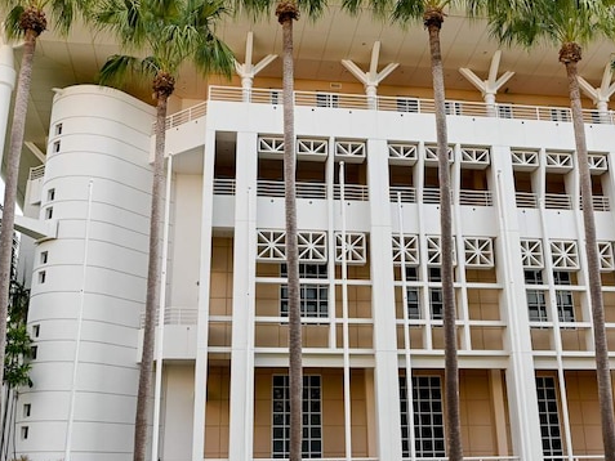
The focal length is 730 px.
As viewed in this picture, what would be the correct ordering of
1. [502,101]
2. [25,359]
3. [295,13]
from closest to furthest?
1. [295,13]
2. [25,359]
3. [502,101]

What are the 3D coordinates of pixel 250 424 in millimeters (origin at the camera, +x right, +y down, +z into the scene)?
(-1550, 5285, 20179)

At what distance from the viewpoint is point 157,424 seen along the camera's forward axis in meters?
20.8

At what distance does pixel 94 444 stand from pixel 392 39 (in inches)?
634

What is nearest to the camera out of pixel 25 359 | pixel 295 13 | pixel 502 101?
pixel 295 13

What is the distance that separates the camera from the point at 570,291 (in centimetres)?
2365

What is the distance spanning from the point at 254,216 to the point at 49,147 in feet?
26.6

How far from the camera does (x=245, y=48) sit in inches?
981

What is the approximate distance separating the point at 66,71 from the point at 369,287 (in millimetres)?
13212

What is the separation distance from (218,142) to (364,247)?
5.82 meters

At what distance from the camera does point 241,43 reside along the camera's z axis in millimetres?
24781

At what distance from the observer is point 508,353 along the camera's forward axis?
22130 mm

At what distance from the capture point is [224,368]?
23.8m

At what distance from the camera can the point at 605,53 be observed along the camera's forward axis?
25800 mm

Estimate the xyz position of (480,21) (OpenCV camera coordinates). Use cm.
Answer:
(579, -703, 2407)

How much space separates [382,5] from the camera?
61.7ft

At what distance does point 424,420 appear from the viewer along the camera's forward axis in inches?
960

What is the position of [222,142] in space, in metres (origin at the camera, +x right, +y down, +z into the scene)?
(-2.78, -2.89, 23.66)

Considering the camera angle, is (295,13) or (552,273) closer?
(295,13)

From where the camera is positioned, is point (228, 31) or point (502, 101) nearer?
point (228, 31)

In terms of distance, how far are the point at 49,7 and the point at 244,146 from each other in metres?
6.87

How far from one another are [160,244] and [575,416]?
15473 mm
